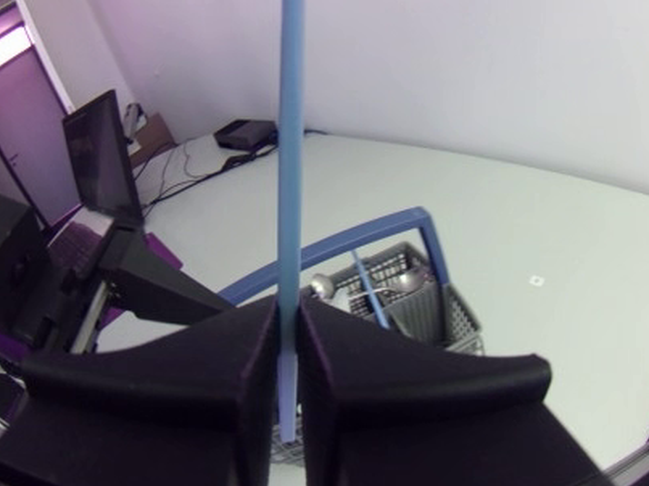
Question: What's the 3D distance point column 182, row 13 to the basket seen at column 425, row 292, in inches? Number only.
Answer: 53.9

Question: Guess how far point column 182, row 13 is from the lens. Measure in inches. Number only.
Answer: 44.4

Question: Is distance camera to the basket seen at column 425, row 292 smaller than 30 in? (yes/no)
Answer: Yes

